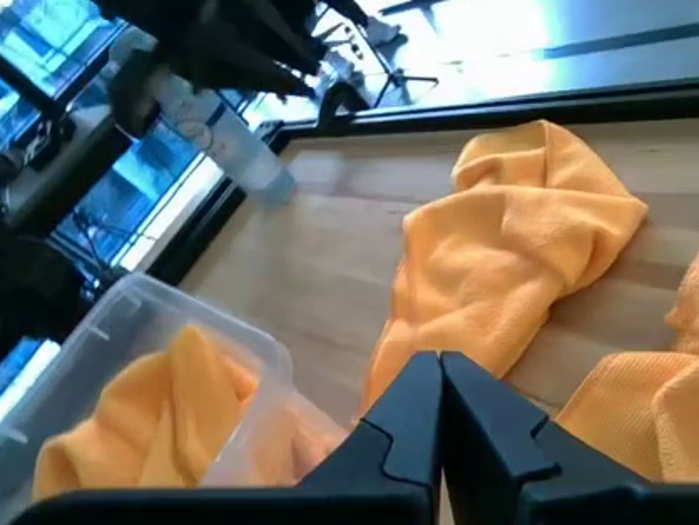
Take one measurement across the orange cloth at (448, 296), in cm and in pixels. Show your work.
Actual size ~ 23.2 cm
Opposite edges: (367, 379), (591, 151)
Size in pixels = sqrt((591 - 367)**2 + (379 - 151)**2) = 320 px
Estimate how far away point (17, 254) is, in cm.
57.9
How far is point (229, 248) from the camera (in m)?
0.693
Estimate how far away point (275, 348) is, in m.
0.240
